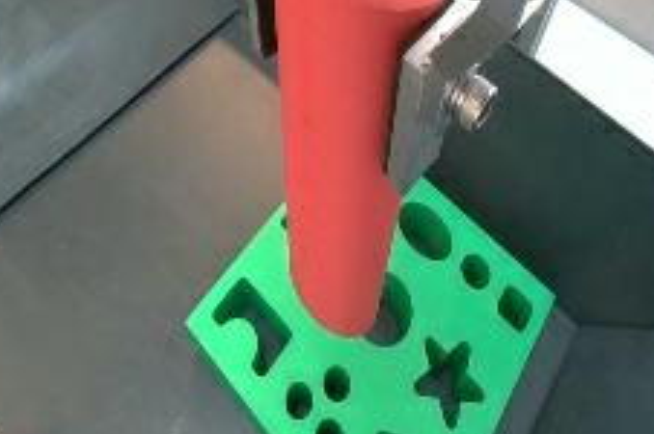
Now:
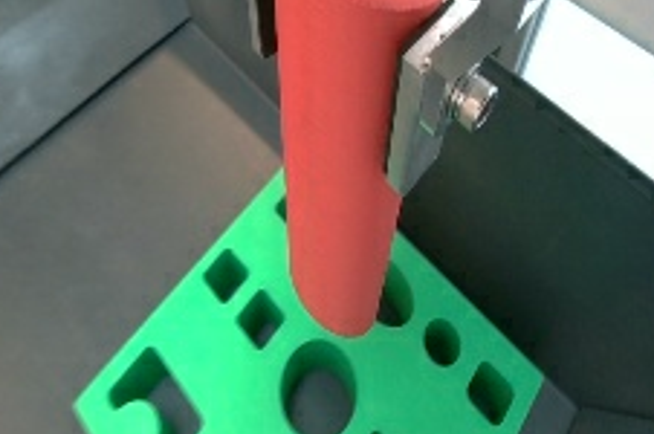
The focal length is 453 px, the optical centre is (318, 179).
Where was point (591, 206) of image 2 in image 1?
[593, 161]
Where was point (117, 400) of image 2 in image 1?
[220, 318]
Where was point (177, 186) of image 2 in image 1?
[241, 154]
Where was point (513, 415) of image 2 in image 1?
[533, 324]
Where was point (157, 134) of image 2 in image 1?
[219, 110]
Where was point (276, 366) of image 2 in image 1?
hidden
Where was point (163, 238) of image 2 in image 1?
[232, 197]
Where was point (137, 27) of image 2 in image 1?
[195, 17]
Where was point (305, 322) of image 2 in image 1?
hidden
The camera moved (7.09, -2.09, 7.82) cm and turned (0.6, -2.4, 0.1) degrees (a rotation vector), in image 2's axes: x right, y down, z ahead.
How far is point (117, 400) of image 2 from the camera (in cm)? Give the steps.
In image 1: (220, 318)
Lens distortion: small, but non-square pixels can throw off triangulation
Depth by eye ≈ 31.9 cm
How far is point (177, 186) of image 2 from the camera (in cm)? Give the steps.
In image 1: (241, 154)
Lens distortion: small
Corrected for the turn = (241, 154) rotated by (-0.6, 2.4, -0.1) degrees = (260, 159)
Parallax in x = 260 − 177 = 83 px
Pixels from centre = 260 − 318 = -58 px
Depth = (focal length × move right − pixels from centre × move ahead) ÷ parallax = (453 × 7.09 − (-58) × 7.82) ÷ 83 = (3211.77 − (-453.56)) ÷ 83 = 3665.33 ÷ 83 = 44.2 cm
